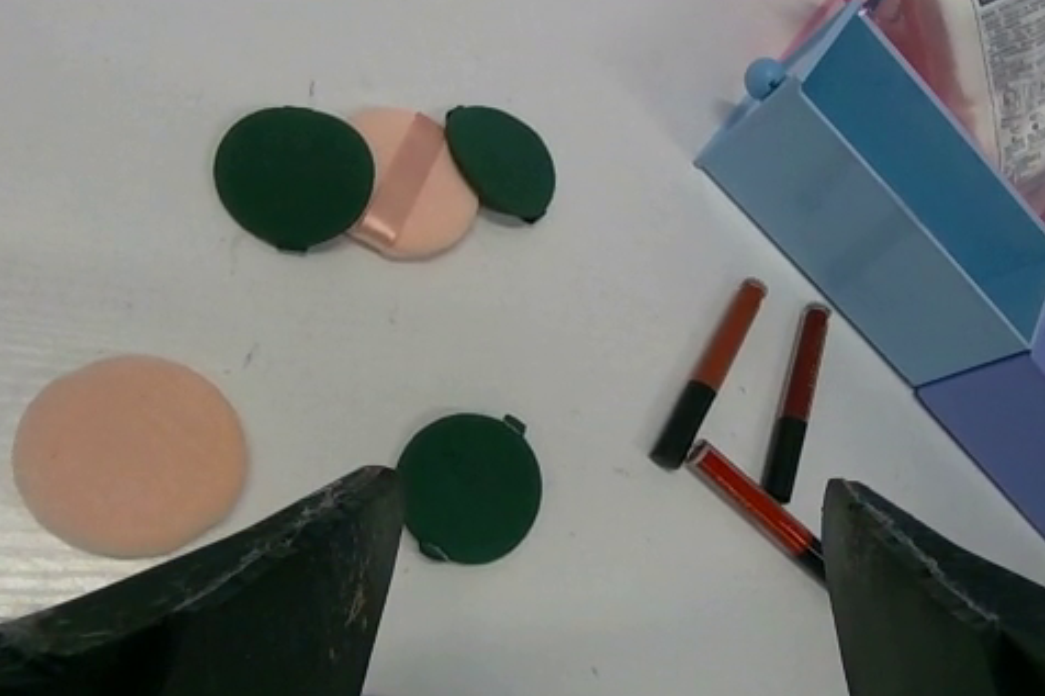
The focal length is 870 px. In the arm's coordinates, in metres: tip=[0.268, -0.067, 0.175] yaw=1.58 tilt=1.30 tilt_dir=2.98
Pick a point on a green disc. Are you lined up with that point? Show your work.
Green disc: at (293, 170)
Spot straight below the gripper: (354, 598)
Offset right in the picture ≈ -0.043 m
Offset up in the picture ≈ 0.139 m
Picture right, in the arm's axes = (cos(yaw), sin(yaw)) = (cos(1.58), sin(1.58)) = (-0.009, 1.000)
Picture up, in the arm's axes = (-sin(yaw), cos(yaw)) = (-1.000, -0.009)
Move = offset right × picture right + offset up × picture up = -0.043 × (-0.009, 1.000) + 0.139 × (-1.000, -0.009) = (-0.139, -0.044) m
New position = tip + move = (0.268, -0.067) + (-0.139, -0.044) = (0.129, -0.111) m
Distance to move = √((-0.139)² + (-0.044)²) = 0.146 m
Lined up (within 0.02 m)? 0.146 ≥ 0.02, so no
